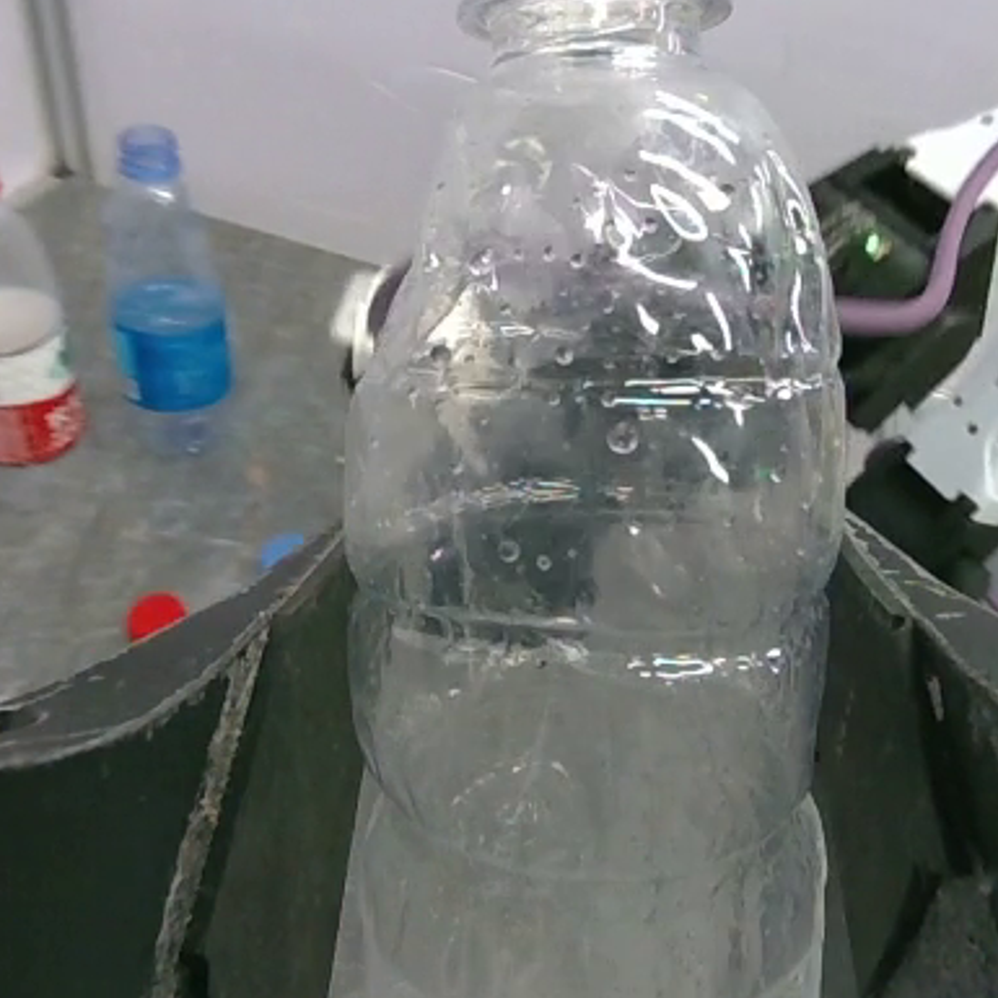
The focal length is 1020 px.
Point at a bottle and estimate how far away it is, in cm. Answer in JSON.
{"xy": [597, 431], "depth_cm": 9.6}
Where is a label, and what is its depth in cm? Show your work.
Position in the image: (174, 371)
Edges: (122, 369), (228, 364)
Apparent span = sqrt((228 - 122)**2 + (369 - 364)**2) = 106 px
Real span ~ 6.2 cm
Depth = focal length * real span / apparent span = 1020 * 6.2 / 106 = 59.7 cm
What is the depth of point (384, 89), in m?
0.842
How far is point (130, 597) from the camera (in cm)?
58.5
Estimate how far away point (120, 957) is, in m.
0.067
